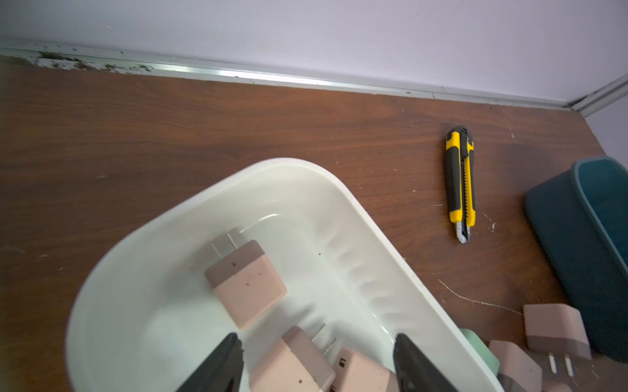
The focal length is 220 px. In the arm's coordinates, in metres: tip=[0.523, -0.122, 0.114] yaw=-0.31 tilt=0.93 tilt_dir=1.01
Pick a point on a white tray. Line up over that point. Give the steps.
White tray: at (143, 289)
Spot straight below the gripper: (279, 329)
Gap right in the picture ~ -0.088 m
Gap up in the picture ~ 0.022 m
Picture right, in the arm's axes = (cos(yaw), sin(yaw)) = (cos(-0.31), sin(-0.31)) = (0.952, -0.305)
Picture up, in the arm's axes = (-sin(yaw), cos(yaw)) = (0.305, 0.952)
Move = gap right * picture right + gap up * picture up = -0.088 * (0.952, -0.305) + 0.022 * (0.305, 0.952) = (-0.077, 0.048) m
Target = tip + move = (0.523, -0.122) + (-0.077, 0.048) = (0.446, -0.074) m
Length of the move = sqrt((-0.077)**2 + 0.048**2) = 0.091 m
Lined up to begin with (within 0.02 m)? 0.091 >= 0.02, so no
